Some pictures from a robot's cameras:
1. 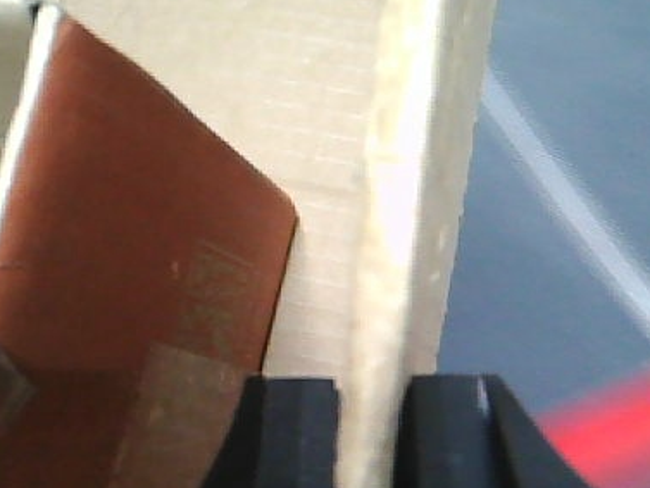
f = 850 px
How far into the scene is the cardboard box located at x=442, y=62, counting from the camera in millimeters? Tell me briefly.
It's 110 mm away.

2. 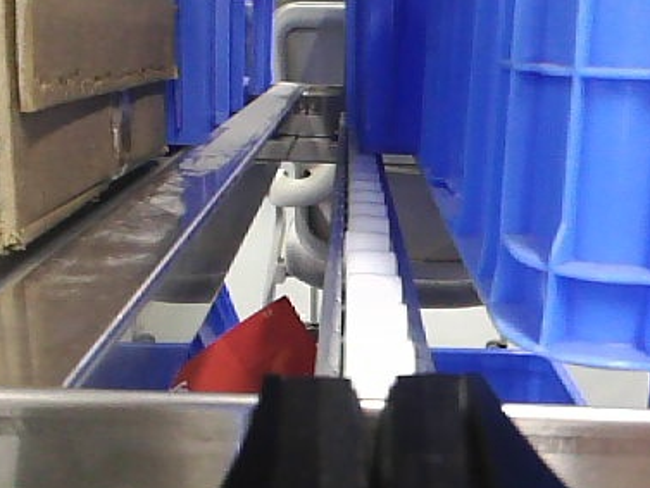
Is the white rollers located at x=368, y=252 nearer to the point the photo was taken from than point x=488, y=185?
no

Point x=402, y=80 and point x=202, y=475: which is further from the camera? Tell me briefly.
Looks like point x=402, y=80.

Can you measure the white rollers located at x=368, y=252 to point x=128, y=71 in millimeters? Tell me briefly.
Close to 204 mm.

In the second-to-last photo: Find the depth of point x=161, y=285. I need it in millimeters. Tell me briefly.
171 mm from the camera.

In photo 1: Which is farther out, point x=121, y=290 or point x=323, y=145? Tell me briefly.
Looks like point x=323, y=145.

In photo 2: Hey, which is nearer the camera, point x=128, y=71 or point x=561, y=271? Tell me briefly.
Should be point x=561, y=271.

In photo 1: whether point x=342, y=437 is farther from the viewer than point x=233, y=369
no

